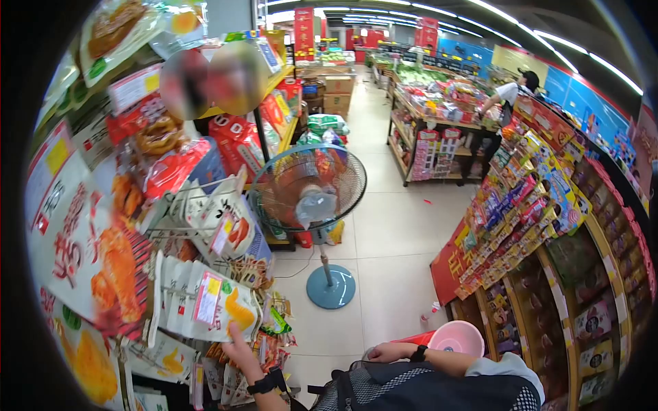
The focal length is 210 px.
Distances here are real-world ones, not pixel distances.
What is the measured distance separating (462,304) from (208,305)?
1611 millimetres

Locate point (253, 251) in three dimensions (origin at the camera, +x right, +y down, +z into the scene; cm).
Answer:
(-59.8, 28.8, 125.9)

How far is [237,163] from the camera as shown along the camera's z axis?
1.070 m

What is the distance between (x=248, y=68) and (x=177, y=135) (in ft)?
3.111

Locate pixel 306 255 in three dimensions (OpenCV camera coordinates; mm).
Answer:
(-314, 390, 1647)

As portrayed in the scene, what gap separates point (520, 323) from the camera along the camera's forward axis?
2.009 feet

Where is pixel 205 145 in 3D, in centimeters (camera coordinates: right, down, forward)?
(-31.7, -13.9, 38.5)

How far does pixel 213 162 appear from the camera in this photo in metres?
0.771

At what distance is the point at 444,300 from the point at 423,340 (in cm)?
65.0

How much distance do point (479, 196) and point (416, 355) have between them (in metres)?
0.910

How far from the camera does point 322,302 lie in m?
1.415

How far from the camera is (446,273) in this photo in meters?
1.401

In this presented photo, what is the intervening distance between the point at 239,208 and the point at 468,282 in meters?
1.229

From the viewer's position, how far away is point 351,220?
204.2 cm

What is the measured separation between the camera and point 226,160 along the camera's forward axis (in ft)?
3.453

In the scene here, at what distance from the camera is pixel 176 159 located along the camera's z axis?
0.313m

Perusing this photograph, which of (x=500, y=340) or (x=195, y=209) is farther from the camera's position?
(x=500, y=340)

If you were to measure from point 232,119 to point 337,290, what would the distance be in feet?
4.703

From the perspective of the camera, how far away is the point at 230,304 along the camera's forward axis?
402 millimetres
